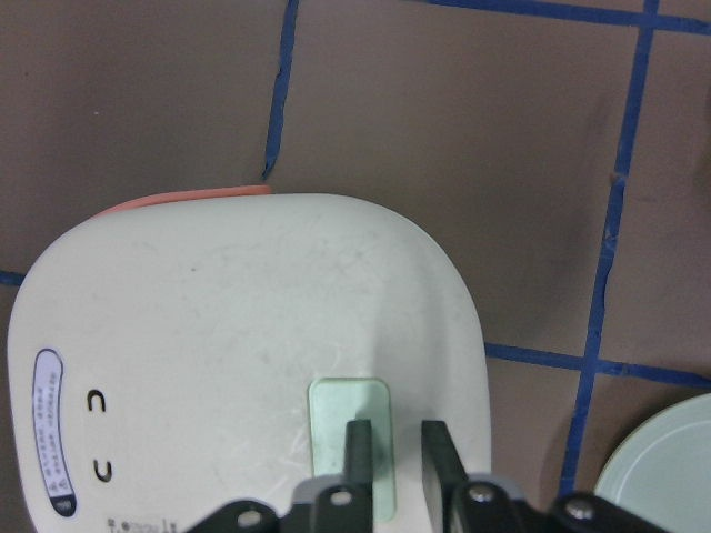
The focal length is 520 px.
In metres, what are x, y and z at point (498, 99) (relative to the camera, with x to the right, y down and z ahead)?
(0.098, -0.117, 0.360)

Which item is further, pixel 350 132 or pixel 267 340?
pixel 350 132

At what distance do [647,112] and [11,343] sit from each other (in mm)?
395

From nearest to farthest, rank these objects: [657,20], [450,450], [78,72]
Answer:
1. [450,450]
2. [657,20]
3. [78,72]

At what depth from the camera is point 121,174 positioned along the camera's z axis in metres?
0.382

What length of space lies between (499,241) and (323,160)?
138 millimetres

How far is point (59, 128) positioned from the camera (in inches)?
15.08

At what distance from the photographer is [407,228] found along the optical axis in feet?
0.660

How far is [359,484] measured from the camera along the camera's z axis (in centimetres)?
12.1

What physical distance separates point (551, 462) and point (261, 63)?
35.4cm

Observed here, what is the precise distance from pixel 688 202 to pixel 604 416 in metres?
0.161

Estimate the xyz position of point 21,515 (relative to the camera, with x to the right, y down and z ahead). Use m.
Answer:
(-0.264, 0.196, 0.402)

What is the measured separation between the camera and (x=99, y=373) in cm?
20.3

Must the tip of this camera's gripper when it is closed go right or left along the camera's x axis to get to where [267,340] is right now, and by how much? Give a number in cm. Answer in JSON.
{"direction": "left", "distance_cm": 4.6}

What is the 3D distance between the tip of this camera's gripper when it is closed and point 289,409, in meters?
0.049

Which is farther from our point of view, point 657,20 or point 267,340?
point 657,20

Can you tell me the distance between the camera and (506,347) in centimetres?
37.0

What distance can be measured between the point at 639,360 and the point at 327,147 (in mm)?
268

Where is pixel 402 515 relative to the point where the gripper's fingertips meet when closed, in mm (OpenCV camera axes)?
(5, 33, 28)

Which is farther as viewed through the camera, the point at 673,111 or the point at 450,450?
the point at 673,111

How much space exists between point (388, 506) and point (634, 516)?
98 millimetres

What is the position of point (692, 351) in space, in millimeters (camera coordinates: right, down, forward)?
(235, 60, 361)

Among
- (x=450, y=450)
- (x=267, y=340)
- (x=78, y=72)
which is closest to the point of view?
(x=450, y=450)

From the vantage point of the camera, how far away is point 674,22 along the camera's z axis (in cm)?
34.9

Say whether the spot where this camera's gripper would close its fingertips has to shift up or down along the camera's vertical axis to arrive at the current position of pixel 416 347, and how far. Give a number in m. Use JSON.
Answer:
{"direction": "up", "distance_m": 0.028}

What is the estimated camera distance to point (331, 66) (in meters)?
0.367

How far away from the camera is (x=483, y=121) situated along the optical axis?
14.23 inches
